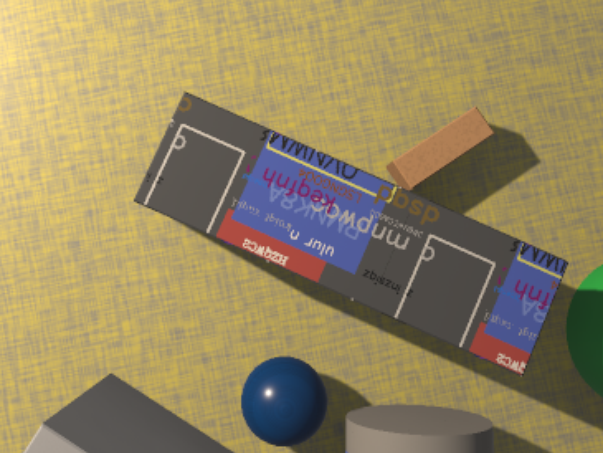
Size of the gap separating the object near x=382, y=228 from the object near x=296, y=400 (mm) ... 38
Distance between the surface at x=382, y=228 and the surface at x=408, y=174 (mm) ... 64
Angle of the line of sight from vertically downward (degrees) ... 3
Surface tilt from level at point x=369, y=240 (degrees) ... 0
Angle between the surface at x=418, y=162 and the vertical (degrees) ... 90
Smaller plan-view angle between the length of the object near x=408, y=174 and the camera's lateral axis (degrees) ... 34
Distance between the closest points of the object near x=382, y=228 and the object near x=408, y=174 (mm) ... 9
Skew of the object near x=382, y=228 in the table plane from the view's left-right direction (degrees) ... 24
